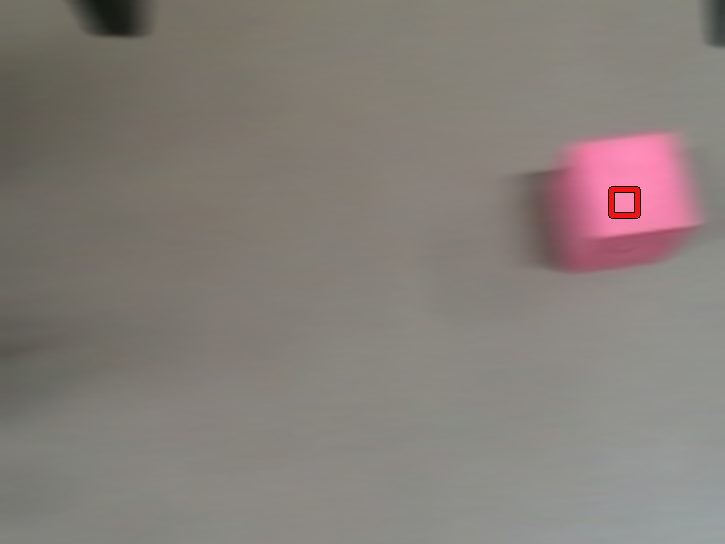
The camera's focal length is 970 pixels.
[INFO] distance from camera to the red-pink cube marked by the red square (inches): 21.4
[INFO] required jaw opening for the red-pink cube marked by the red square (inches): 3.4
